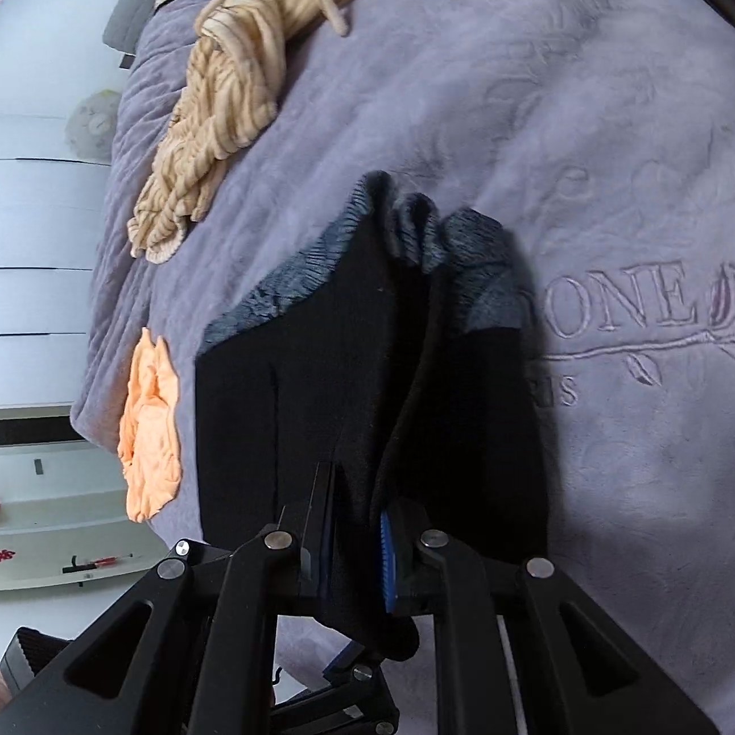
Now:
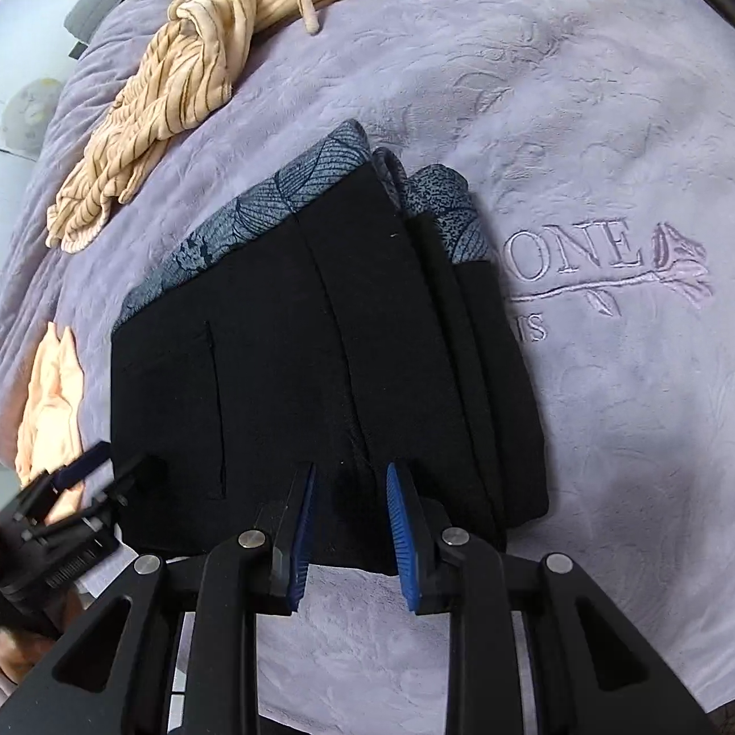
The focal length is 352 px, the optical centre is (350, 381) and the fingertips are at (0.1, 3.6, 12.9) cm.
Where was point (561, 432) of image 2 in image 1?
[577, 504]
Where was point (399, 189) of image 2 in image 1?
[421, 244]
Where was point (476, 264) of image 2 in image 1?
[491, 331]
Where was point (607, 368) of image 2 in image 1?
[635, 445]
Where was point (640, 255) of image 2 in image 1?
[694, 309]
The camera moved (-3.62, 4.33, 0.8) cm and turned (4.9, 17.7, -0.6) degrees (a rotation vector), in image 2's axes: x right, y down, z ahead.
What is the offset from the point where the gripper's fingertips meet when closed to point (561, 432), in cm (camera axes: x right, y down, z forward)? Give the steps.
Match in image 1: (577, 504)
Lens distortion: too large to triangulate
Depth by eye ≈ 13.4 cm
Right of the camera ≈ 9.3 cm
Down from the camera ≈ 2.2 cm
From the fingertips = (right, down, depth) − fingertips = (9.3, 2.2, 13.4) − (0.1, 3.6, 12.9) = (9.2, -1.4, 0.5) cm
If I closed now, would that point be between the fingertips? no
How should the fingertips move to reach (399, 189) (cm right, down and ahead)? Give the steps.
Match in image 1: (421, 244)
Lens distortion: too large to triangulate
Depth by eye ≈ 14.6 cm
Right of the camera ≈ 2.3 cm
Down from the camera ≈ -9.0 cm
From the fingertips = (right, down, depth) − fingertips = (2.3, -9.0, 14.6) − (0.1, 3.6, 12.9) = (2.2, -12.6, 1.7) cm
If I closed now, would that point be between the fingertips? no
